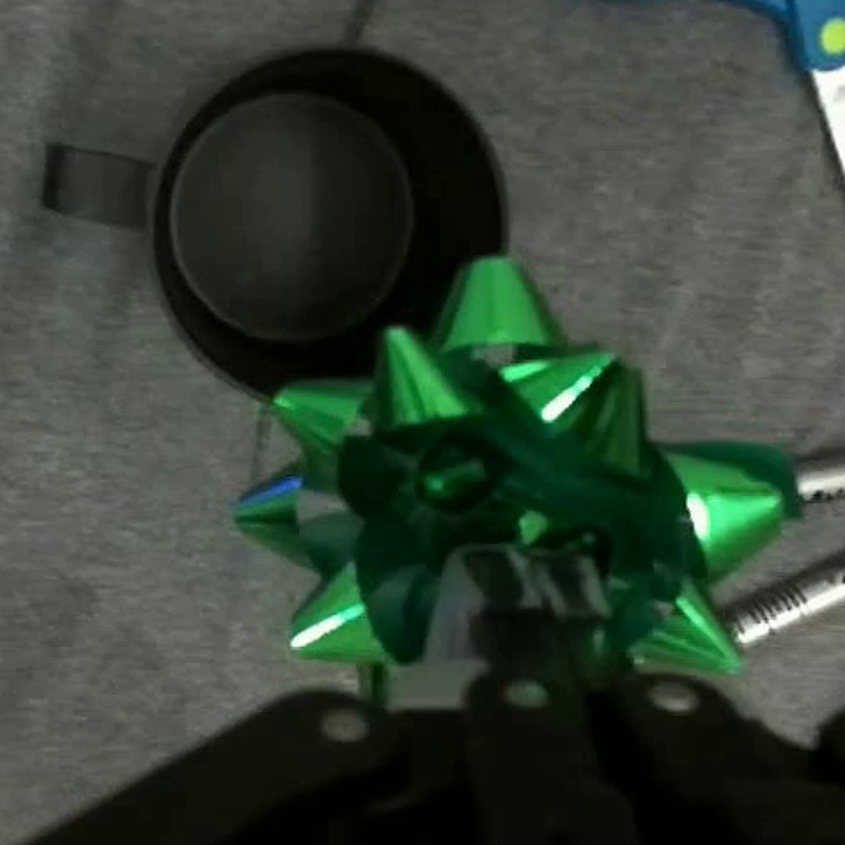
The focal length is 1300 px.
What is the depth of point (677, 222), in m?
0.421
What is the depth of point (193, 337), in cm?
32.5
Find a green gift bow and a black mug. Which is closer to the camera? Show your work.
Green gift bow: pixel (477, 449), depth ≈ 17.1 cm
Black mug: pixel (319, 201), depth ≈ 37.5 cm
Comparison: 17.1 < 37.5
Answer: green gift bow
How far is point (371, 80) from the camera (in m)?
0.325
